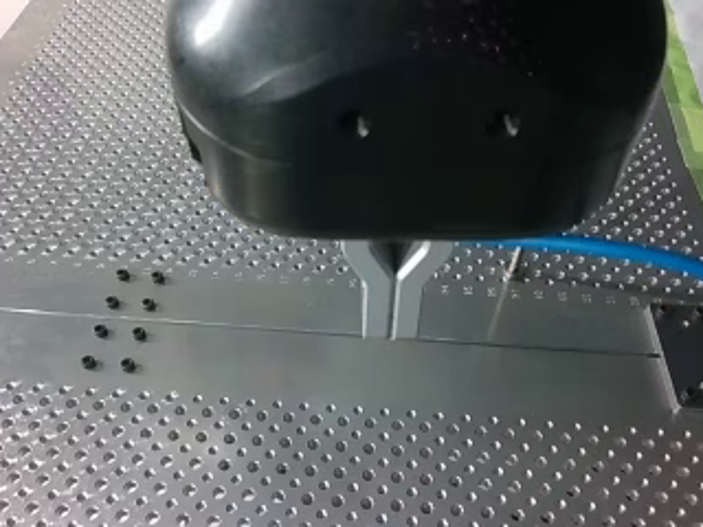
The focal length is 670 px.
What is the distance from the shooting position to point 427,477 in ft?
1.512

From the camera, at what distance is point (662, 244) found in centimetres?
61.7

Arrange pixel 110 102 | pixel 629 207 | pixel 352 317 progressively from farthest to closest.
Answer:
pixel 110 102 > pixel 629 207 > pixel 352 317

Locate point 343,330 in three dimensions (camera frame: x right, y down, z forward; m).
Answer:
(-0.006, 0.055, 0.540)

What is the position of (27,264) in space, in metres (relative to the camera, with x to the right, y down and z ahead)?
(-0.281, 0.001, 0.578)

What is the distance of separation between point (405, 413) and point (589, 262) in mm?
234

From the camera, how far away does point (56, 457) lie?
460 millimetres

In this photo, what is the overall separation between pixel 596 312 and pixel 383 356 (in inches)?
7.35

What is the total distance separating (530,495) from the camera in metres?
0.452

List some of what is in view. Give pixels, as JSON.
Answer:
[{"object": "cable", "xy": [642, 255]}]

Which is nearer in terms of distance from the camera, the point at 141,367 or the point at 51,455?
the point at 51,455

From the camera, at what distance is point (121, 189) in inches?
25.50

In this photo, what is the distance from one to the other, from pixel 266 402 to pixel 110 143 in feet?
1.169

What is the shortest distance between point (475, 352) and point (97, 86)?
0.524 meters

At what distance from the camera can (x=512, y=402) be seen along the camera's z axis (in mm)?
500

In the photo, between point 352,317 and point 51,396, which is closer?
point 51,396

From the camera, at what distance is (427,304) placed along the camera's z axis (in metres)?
0.563

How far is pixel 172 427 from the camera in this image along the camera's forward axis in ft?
1.566
